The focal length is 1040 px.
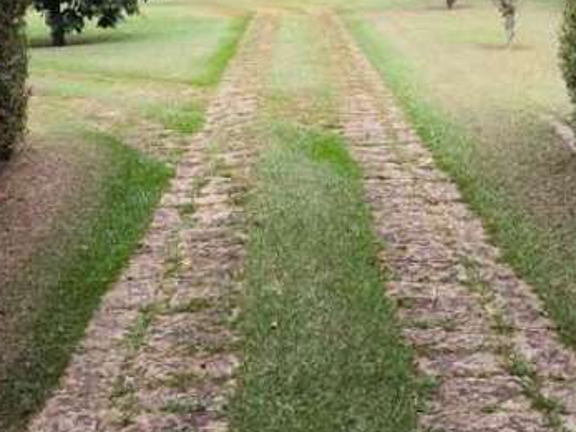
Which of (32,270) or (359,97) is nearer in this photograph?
(32,270)

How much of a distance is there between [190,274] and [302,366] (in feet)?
4.71

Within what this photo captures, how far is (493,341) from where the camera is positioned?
4529mm

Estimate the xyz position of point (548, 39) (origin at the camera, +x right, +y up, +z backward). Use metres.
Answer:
(4.44, 3.01, -17.82)

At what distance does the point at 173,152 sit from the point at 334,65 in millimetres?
6474

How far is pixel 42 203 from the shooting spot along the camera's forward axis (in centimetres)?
728

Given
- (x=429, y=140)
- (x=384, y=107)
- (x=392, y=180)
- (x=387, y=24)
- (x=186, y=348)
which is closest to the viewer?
(x=186, y=348)

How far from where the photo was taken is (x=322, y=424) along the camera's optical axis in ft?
12.2

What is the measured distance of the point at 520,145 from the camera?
28.4ft

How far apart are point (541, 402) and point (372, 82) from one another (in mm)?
9351

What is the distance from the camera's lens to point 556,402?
3.91 m

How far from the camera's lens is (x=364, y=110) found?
1077 cm

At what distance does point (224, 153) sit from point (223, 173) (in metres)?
0.76

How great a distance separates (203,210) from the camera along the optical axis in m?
6.84

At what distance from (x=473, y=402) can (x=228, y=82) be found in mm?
9674

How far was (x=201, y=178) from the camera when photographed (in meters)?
7.76

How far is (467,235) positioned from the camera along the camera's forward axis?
619 centimetres

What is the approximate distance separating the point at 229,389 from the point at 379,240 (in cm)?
222

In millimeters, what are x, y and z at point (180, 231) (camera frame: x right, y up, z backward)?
(-662, -97, -6364)

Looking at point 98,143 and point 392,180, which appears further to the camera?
point 98,143

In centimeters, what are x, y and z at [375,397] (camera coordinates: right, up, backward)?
(33, -69, -394)

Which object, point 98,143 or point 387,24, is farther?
point 387,24

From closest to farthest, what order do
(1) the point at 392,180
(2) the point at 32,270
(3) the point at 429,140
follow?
(2) the point at 32,270 < (1) the point at 392,180 < (3) the point at 429,140
